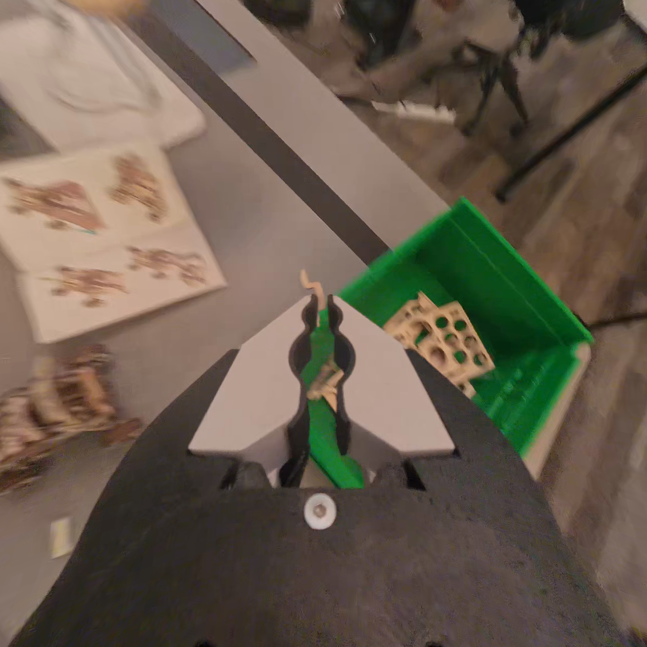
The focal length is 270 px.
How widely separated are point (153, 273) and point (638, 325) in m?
2.28

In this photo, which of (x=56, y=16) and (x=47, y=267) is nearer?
(x=47, y=267)

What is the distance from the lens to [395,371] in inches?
3.37

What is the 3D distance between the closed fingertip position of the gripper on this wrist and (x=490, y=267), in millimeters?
265

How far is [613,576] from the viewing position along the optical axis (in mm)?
1089

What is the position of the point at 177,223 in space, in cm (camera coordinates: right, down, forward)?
(-16.9, -11.5, 31.3)

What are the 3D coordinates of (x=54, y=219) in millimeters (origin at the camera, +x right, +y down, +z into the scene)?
(-263, -102, 265)

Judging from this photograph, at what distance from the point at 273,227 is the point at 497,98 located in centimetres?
219.9

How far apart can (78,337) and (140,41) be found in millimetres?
415

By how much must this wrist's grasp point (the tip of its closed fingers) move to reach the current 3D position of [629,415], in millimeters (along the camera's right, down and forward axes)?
(1486, 463, 1167)

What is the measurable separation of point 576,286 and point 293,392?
195.1 centimetres

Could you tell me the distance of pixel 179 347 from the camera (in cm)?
28.4

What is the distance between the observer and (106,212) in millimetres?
282

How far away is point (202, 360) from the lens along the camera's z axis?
0.29 m

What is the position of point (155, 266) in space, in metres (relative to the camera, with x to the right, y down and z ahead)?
(-0.179, -0.061, 0.289)

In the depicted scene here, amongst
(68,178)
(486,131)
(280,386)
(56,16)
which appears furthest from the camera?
(486,131)

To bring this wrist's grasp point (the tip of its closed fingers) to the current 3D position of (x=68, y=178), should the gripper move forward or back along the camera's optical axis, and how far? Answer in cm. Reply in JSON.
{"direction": "forward", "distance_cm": 11.1}

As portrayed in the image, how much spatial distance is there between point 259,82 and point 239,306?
1.156 ft

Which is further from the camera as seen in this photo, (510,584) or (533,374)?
(533,374)

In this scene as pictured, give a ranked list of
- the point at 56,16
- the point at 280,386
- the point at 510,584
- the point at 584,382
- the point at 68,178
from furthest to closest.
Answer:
the point at 584,382
the point at 56,16
the point at 68,178
the point at 280,386
the point at 510,584

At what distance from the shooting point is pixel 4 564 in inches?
8.33

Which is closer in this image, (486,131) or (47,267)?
(47,267)

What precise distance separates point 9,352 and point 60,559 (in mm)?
183

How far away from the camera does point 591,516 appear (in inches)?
44.51

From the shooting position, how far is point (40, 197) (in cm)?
25.8

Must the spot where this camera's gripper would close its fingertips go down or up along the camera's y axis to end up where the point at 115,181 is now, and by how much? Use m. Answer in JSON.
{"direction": "up", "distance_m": 0.130}

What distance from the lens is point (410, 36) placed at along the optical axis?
63.75 inches
